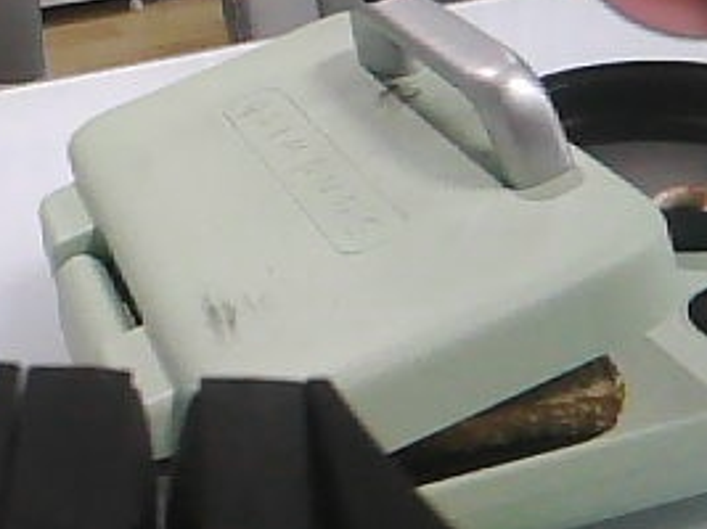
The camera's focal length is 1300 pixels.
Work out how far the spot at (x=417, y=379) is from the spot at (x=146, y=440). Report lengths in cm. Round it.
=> 30 centimeters
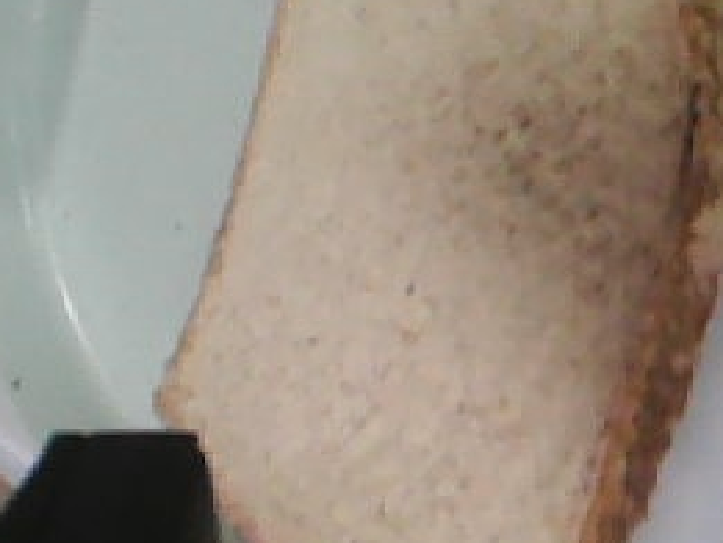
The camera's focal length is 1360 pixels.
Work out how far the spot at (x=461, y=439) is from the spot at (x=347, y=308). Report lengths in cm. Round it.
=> 3 centimeters
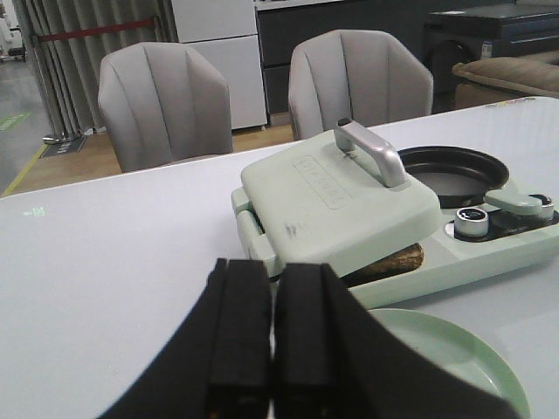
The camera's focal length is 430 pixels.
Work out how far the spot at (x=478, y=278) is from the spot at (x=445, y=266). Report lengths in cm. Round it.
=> 5 centimeters
